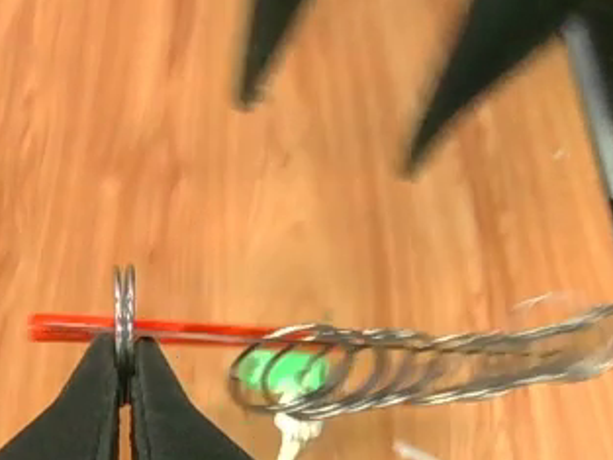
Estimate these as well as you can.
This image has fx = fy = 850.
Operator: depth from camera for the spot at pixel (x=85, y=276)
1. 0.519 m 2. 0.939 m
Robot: 1. 0.519 m
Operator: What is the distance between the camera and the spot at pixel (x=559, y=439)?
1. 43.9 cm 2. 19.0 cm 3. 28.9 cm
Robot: 1. 43.9 cm
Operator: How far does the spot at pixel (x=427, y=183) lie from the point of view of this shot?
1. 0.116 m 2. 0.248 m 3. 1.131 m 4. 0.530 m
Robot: 4. 0.530 m
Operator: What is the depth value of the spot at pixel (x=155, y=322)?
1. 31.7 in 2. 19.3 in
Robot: 2. 19.3 in
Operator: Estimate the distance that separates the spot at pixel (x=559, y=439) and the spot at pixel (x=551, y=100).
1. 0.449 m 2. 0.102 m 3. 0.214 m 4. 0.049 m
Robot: 3. 0.214 m
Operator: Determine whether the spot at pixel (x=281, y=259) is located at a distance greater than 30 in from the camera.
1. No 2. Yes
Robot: 1. No
